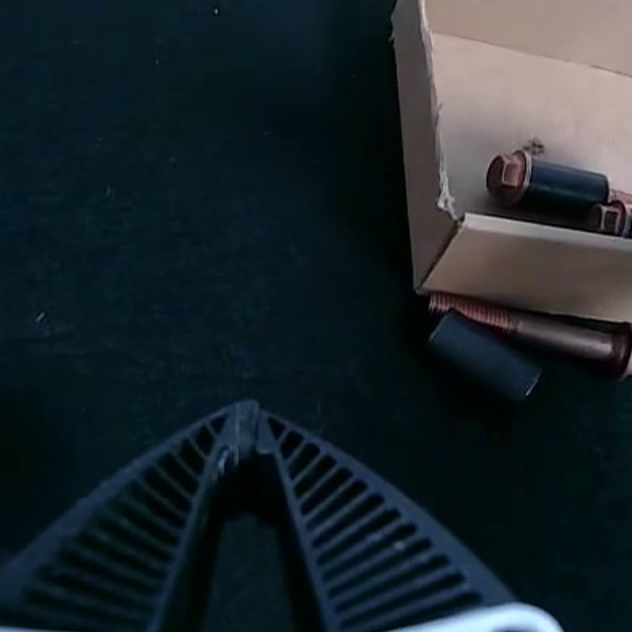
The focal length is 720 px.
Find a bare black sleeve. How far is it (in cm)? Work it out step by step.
Pixel: (480, 354)
Opposite edges: (437, 324), (533, 388)
Size in the image = sqrt((533 - 437)^2 + (388 - 324)^2) = 115 px
Real size ≈ 3.4 cm
Depth = focal length * real size / size in the image = 720 * 3.4 / 115 = 21.3 cm
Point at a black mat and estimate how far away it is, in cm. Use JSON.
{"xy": [63, 175], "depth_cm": 23.0}
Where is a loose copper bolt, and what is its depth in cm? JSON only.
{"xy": [541, 333], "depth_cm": 22.8}
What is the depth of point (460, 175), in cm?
26.8
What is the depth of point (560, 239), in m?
0.208
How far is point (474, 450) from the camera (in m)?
0.208
